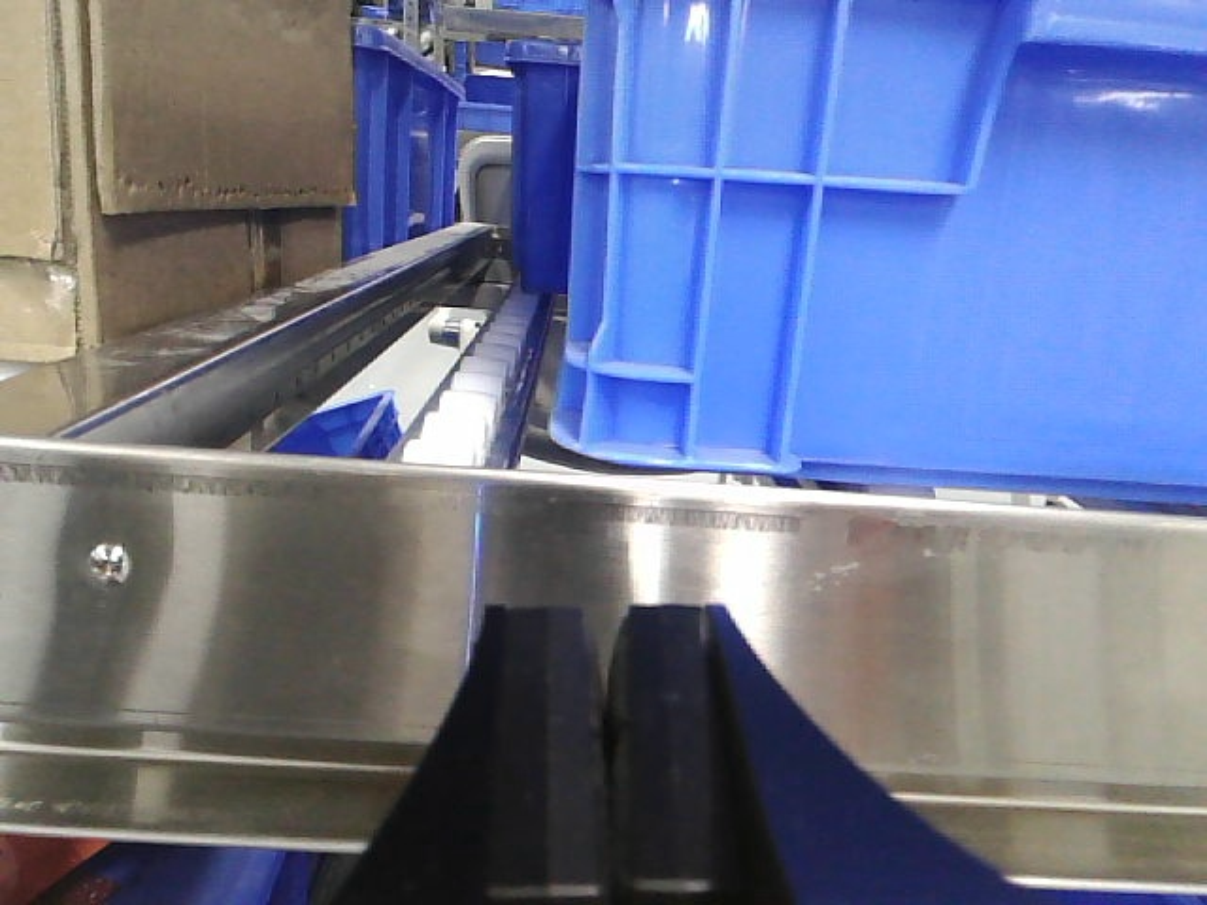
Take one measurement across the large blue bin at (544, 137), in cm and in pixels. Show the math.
Actual span: about 17.4 cm
Opposite edges: (544, 42), (544, 291)
Span in the image = 291 - 42 = 249 px
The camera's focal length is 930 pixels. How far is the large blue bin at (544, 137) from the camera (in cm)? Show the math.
Depth = focal length * actual span / span in the image = 930 * 17.4 / 249 = 65.0 cm
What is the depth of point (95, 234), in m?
0.35
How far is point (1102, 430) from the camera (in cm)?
28.2
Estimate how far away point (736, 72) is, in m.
0.25
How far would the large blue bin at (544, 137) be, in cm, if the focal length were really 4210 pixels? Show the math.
Depth = focal length * actual span / span in the image = 4210 * 17.4 / 249 = 294.2 cm
